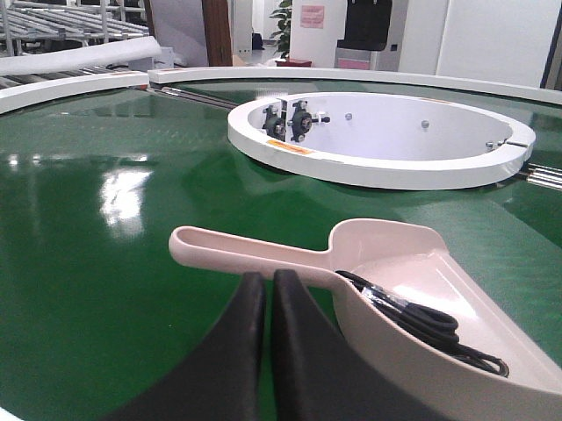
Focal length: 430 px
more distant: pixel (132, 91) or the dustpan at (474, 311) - pixel (132, 91)
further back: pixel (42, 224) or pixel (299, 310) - pixel (42, 224)
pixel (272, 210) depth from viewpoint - 56 cm
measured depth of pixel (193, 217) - 53 cm
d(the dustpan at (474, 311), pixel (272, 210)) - 27 cm
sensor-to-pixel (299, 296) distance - 11 cm
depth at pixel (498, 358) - 31 cm
